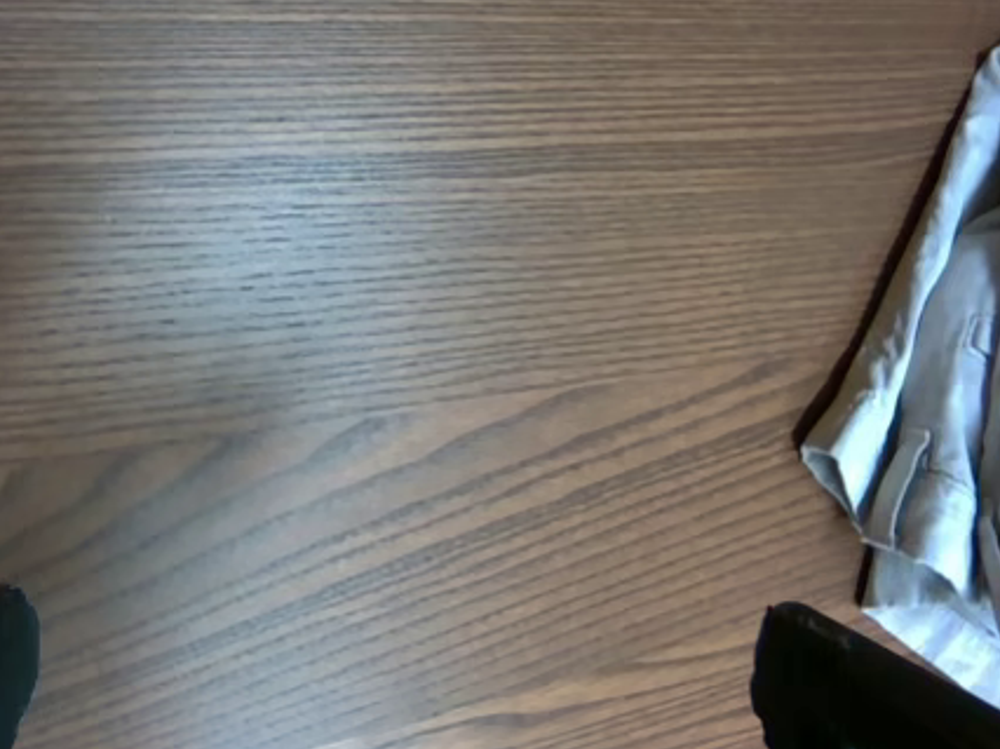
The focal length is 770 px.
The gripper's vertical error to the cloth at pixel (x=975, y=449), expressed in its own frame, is 4.5in down.
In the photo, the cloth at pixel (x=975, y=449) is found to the right of the gripper.
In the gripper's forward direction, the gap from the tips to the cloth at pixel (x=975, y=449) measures 8.6in.
